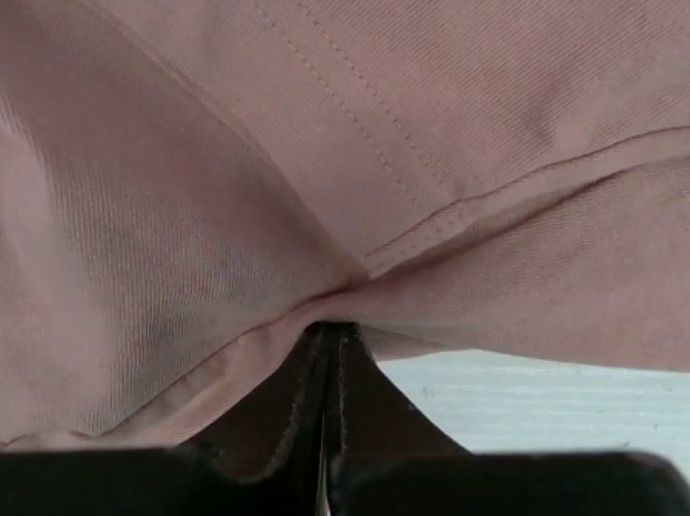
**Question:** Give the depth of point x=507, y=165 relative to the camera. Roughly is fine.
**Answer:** about 12 cm

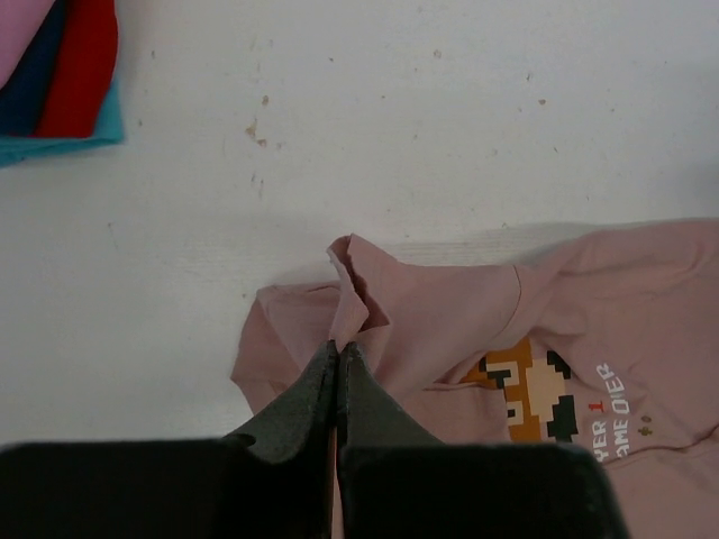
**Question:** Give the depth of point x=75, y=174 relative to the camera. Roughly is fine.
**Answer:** about 36 cm

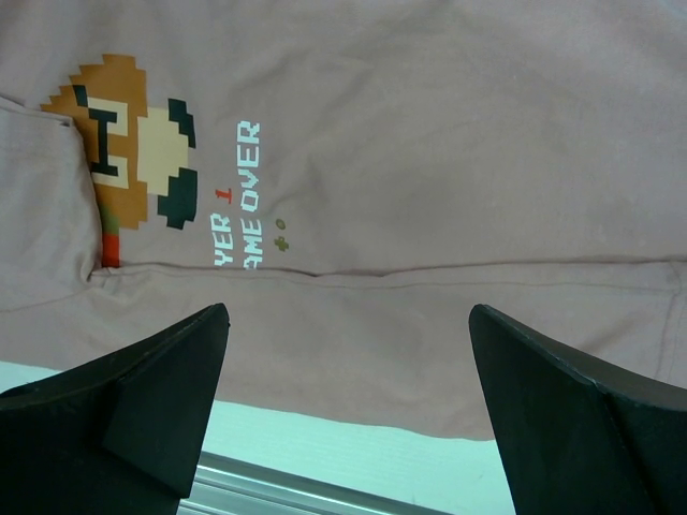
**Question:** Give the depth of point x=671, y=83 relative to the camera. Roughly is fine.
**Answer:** about 22 cm

